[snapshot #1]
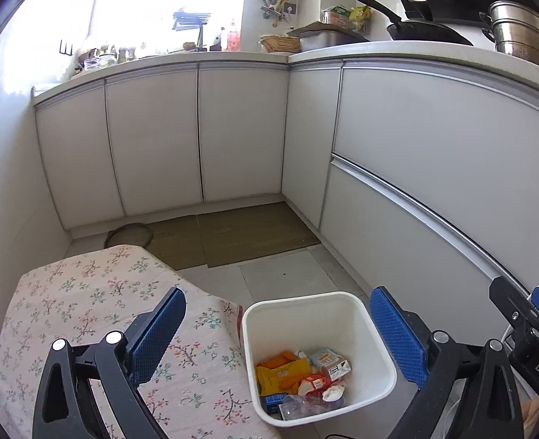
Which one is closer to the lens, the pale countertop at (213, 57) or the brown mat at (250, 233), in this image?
The pale countertop
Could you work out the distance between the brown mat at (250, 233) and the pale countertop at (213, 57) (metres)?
0.787 m
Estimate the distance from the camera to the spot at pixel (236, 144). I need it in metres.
0.986 m
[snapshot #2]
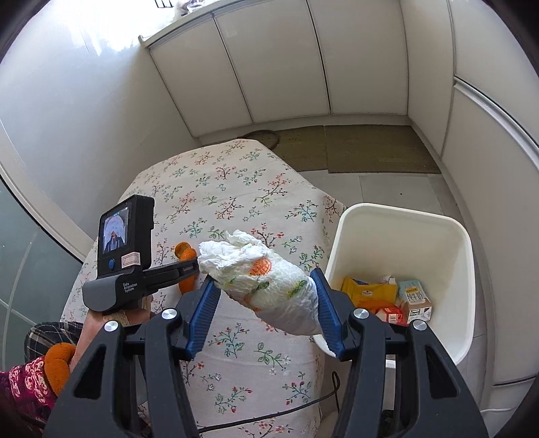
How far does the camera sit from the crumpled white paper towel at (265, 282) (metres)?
0.089 m
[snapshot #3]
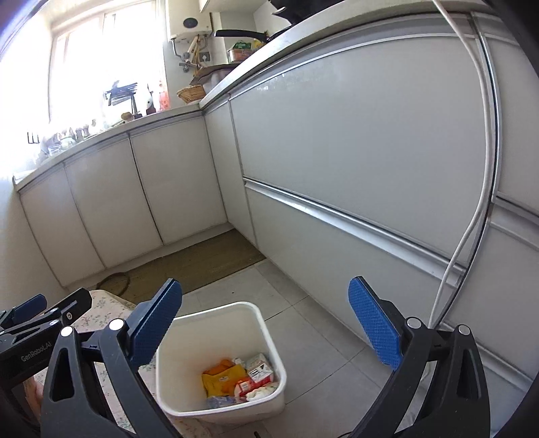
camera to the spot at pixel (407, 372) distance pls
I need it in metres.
0.039 m
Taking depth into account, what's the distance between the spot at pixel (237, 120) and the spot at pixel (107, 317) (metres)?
0.723 m
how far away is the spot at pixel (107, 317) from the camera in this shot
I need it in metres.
0.392 m
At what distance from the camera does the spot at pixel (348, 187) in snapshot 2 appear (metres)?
0.674 m
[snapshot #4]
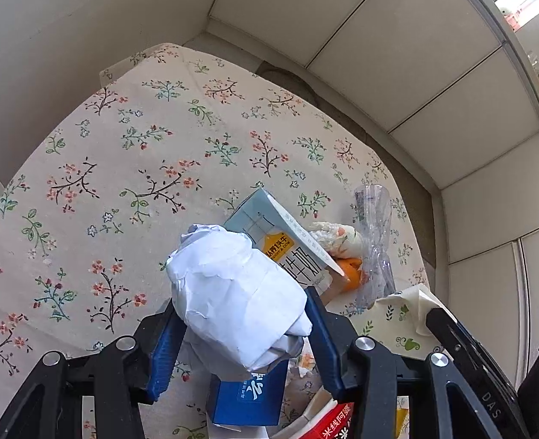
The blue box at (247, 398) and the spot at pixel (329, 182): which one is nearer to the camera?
The blue box at (247, 398)
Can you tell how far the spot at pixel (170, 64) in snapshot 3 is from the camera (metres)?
1.127 m
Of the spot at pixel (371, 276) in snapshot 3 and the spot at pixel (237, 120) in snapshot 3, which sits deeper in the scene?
The spot at pixel (237, 120) in snapshot 3
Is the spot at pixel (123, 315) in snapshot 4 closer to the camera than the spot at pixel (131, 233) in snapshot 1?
Yes
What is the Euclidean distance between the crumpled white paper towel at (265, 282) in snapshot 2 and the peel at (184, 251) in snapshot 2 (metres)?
0.258 m
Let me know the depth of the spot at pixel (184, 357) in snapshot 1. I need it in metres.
0.286 m
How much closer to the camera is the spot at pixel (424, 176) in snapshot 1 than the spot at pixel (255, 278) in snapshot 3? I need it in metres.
0.452 m
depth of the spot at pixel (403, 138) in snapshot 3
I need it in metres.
0.217 m
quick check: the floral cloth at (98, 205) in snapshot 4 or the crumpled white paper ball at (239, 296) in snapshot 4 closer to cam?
The crumpled white paper ball
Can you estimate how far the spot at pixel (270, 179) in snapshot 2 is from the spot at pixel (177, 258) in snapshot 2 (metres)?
0.229 m
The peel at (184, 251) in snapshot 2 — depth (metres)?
0.312 m
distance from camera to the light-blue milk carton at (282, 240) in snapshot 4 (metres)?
0.228 m
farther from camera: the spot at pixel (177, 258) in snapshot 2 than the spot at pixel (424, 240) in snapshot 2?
Yes
